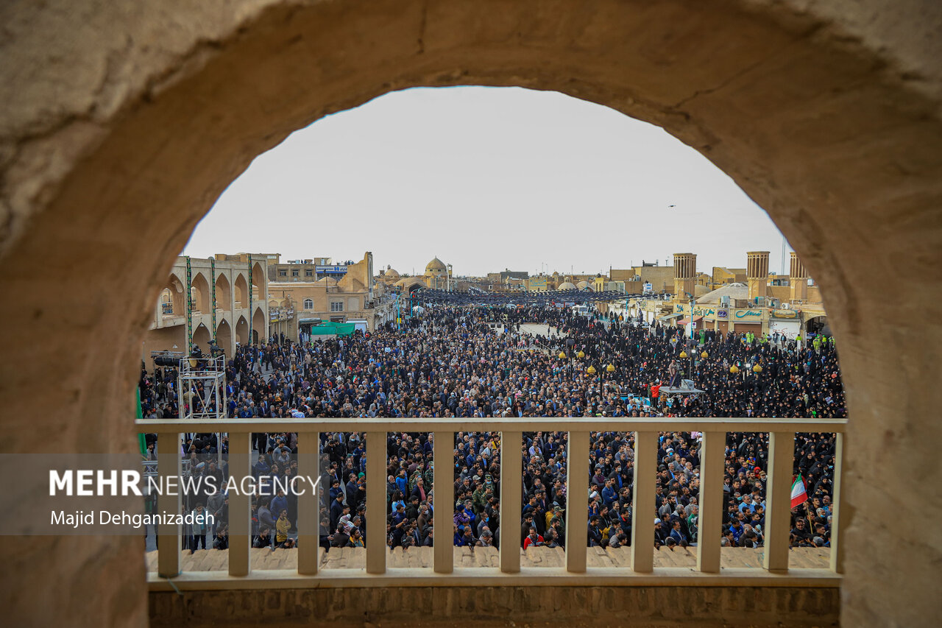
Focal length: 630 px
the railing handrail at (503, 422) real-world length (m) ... 2.09
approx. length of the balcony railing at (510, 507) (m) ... 2.03
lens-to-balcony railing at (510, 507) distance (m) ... 1.91
